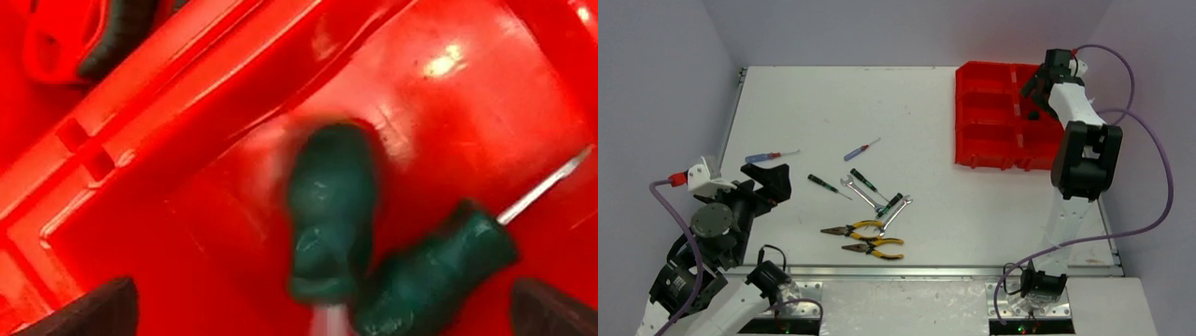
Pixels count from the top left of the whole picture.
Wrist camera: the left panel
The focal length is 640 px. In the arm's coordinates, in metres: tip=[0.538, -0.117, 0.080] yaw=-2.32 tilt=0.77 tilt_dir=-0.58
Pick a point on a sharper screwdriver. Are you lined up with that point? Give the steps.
Sharper screwdriver: pixel (431, 279)
Spot straight below the gripper: (350, 253)
Error right in the picture ≈ 0.027 m
Error up in the picture ≈ -0.007 m
Picture right, in the arm's axes = (cos(yaw), sin(yaw)) = (cos(-2.32), sin(-2.32)) = (-0.681, -0.732)
Picture up, in the arm's axes = (-sin(yaw), cos(yaw)) = (0.732, -0.681)
Move = error right × picture right + error up × picture up = 0.027 × (-0.681, -0.732) + (-0.007) × (0.732, -0.681) = (-0.024, -0.015) m
New position = tip + move = (0.538, -0.117) + (-0.024, -0.015) = (0.514, -0.132) m
Length of the move = √((-0.024)² + (-0.015)²) = 0.028 m
Lined up (within 0.02 m)? 0.028 ≥ 0.02, so no
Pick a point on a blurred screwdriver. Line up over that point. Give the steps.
Blurred screwdriver: pixel (334, 218)
Spot straight below the gripper: (350, 253)
Error right in the picture ≈ -0.005 m
Error up in the picture ≈ 0.012 m
Picture right, in the arm's axes = (cos(yaw), sin(yaw)) = (cos(-2.32), sin(-2.32)) = (-0.681, -0.732)
Picture up, in the arm's axes = (-sin(yaw), cos(yaw)) = (0.732, -0.681)
Move = error right × picture right + error up × picture up = -0.005 × (-0.681, -0.732) + 0.012 × (0.732, -0.681) = (0.012, -0.005) m
New position = tip + move = (0.538, -0.117) + (0.012, -0.005) = (0.550, -0.122) m
Length of the move = √(0.012² + (-0.005)²) = 0.013 m
Lined up before moving (within 0.02 m)? 0.013 < 0.02, so yes
